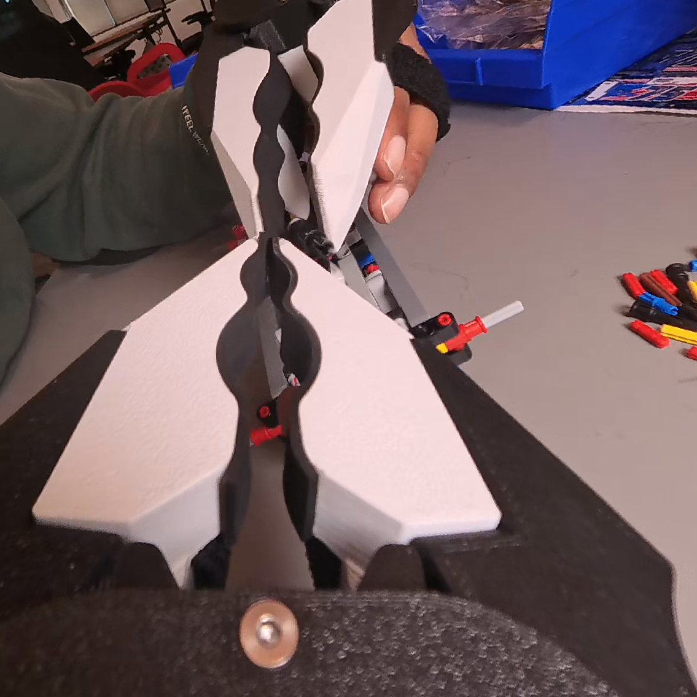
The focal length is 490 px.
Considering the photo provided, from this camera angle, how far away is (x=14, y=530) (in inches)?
2.36

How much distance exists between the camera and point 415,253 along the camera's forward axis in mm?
318

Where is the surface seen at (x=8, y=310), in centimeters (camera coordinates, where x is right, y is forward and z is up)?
(-26.4, 34.5, 3.0)

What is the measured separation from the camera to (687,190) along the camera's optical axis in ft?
0.964

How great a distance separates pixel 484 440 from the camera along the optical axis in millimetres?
81

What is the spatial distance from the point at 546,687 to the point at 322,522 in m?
0.034

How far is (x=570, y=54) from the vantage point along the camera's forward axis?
14.87 inches

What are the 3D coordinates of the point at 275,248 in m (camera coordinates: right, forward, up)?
(-0.020, 0.122, 0.026)

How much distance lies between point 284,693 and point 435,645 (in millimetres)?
16

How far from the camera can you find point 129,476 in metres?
0.068

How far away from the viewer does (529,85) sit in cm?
38.8

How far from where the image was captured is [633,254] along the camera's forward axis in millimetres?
269

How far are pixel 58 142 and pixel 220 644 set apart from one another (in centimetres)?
42.0

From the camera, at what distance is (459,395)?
88 millimetres

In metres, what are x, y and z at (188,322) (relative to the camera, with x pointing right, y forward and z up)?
(-0.032, 0.094, 0.006)
